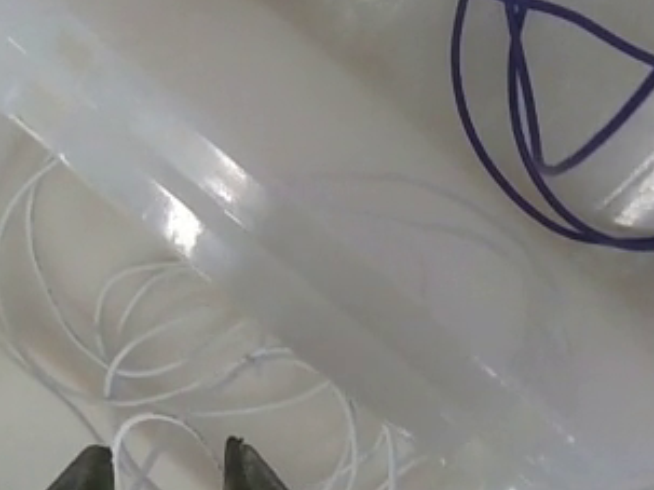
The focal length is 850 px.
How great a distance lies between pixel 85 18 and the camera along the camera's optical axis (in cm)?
12.5

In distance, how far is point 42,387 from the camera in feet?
0.717

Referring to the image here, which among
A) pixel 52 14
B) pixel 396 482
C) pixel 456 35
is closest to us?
pixel 52 14

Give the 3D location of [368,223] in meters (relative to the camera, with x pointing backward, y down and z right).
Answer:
(-0.141, -0.003, 0.006)

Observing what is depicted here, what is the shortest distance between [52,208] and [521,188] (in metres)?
0.117

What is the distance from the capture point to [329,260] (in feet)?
0.428

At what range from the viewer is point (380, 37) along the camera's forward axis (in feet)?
0.629

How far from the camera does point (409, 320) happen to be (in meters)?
0.132

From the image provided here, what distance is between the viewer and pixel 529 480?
137 millimetres

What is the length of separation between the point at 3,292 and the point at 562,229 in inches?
5.72

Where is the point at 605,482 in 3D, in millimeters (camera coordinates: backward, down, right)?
(-136, 37, 43)

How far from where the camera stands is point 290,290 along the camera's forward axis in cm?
13.3

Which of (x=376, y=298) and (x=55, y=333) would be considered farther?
(x=55, y=333)

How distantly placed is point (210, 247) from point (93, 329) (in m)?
0.110

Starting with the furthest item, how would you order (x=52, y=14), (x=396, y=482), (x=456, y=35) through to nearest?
1. (x=396, y=482)
2. (x=456, y=35)
3. (x=52, y=14)

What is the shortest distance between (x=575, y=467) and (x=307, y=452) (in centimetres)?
11.0

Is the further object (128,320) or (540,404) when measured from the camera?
(128,320)

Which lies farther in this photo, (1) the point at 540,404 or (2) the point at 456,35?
(2) the point at 456,35

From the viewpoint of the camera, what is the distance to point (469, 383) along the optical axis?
13.4 centimetres

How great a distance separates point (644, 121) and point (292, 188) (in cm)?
9.2

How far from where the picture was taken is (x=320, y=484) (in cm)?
23.7

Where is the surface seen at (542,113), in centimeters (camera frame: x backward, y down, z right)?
(-19.1, -2.7, 4.4)
